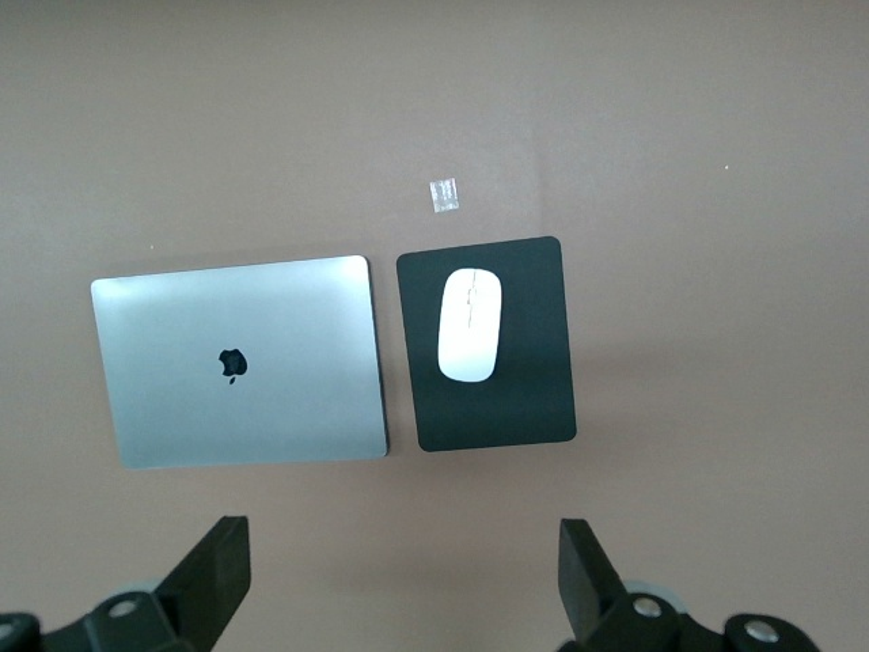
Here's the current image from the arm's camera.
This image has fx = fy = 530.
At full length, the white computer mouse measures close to 4.3 inches.
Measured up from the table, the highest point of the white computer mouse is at 0.9 inches.
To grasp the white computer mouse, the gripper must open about 2.2 inches.
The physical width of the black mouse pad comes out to 6.3 inches.
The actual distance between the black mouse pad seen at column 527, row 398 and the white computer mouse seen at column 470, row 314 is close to 4.2 inches.
